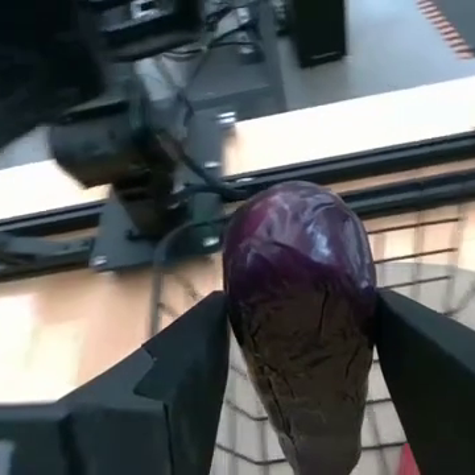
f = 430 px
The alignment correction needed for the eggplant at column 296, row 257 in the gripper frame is 5 millimeters to the left and 23 millimeters up.
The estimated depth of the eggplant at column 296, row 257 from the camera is 82 millimeters.
